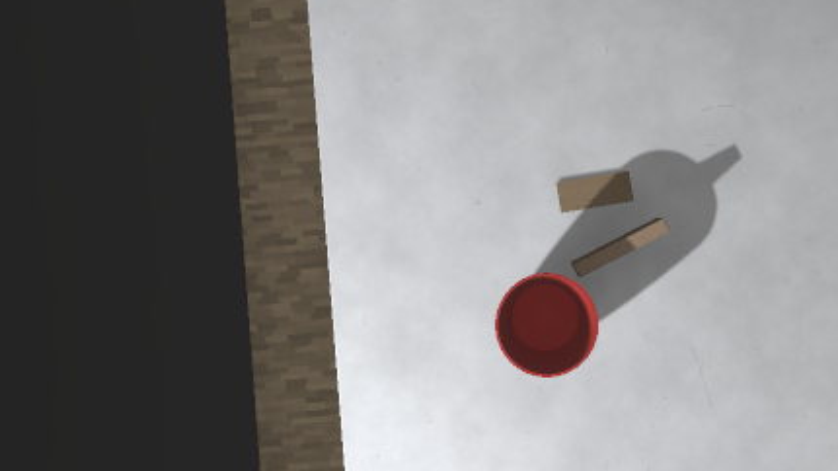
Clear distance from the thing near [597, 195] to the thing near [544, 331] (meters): 0.060
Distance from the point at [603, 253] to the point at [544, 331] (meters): 0.098
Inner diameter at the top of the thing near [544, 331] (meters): 0.080
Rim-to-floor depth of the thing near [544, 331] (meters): 0.082
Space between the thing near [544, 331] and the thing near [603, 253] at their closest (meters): 0.006
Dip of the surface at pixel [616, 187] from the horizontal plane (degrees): 0
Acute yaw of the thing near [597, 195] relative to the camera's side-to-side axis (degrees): 9
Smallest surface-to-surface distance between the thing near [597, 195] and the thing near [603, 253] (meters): 0.023
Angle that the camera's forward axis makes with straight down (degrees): 5
